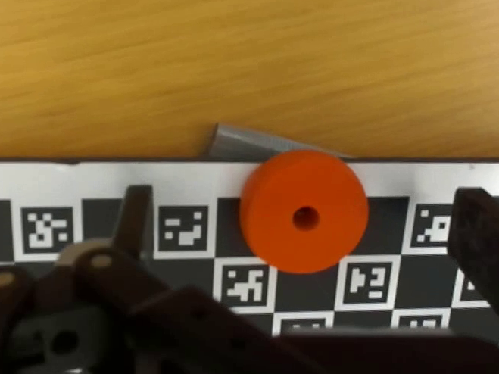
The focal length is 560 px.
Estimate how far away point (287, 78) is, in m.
0.18
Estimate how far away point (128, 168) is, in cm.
16.3
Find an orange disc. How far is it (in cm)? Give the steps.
Pixel: (285, 202)
Edge pixels: (239, 212), (368, 212)
Apparent size = 368 − 239 = 129 px
Actual size ≈ 3.8 cm
Depth = focal length × actual size / apparent size = 560 × 3.8 / 129 = 16.5 cm
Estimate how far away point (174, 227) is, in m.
0.17
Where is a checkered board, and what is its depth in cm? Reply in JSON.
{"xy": [363, 285], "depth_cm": 18.1}
